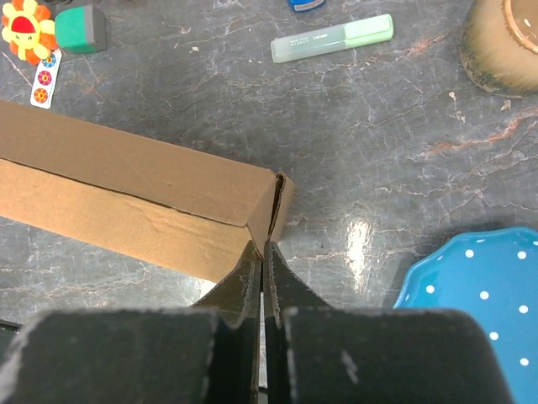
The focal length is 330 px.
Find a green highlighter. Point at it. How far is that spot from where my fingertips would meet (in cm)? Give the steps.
Where the fingertips would meet: pixel (263, 248), depth ≈ 14.9 cm
Green highlighter: pixel (332, 38), depth ≈ 31.5 cm
Forward = object depth − fingertip depth = 31.5 − 14.9 = 16.6 cm
Right of the fingertips ≈ 6.5 cm
Down from the fingertips ≈ -18.0 cm
Distance = √(forward² + right² + down²) = √(16.6² + 6.5² + (-18.0)²) = 25.3 cm
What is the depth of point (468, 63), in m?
0.269
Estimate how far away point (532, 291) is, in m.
0.291
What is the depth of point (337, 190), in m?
0.331
